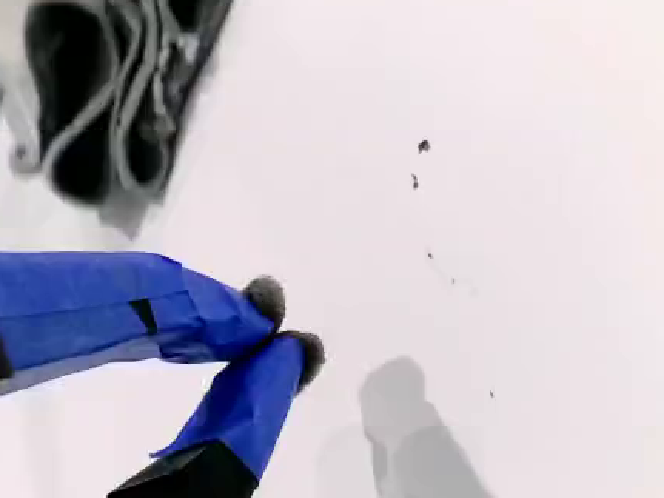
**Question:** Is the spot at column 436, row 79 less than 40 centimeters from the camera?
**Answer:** Yep

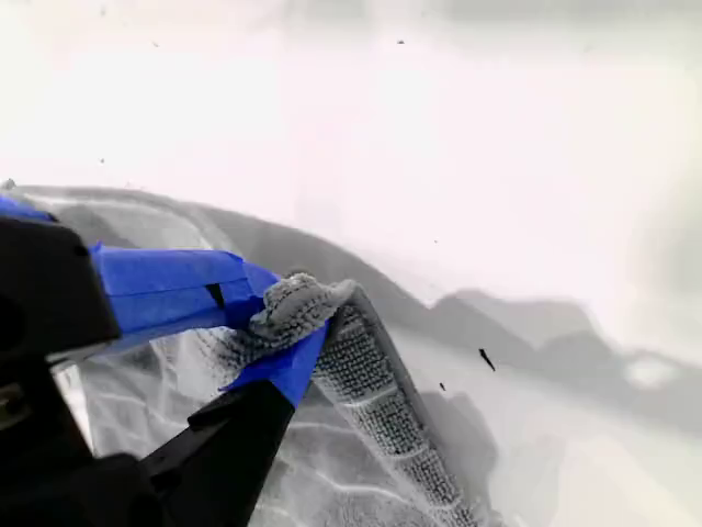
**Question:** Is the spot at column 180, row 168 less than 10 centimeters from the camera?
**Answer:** Nope

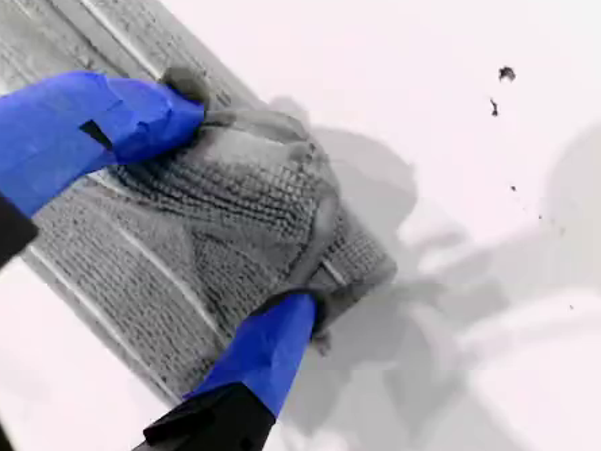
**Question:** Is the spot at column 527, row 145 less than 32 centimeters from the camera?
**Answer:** Yep

